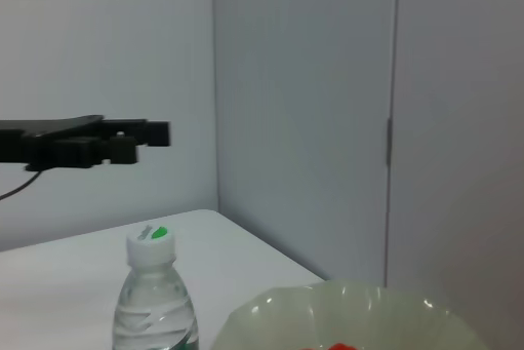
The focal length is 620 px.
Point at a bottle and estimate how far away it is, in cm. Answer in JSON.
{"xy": [156, 316], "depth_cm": 40.9}
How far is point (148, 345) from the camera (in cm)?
40.6
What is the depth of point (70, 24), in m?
0.826
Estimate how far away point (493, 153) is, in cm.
49.0
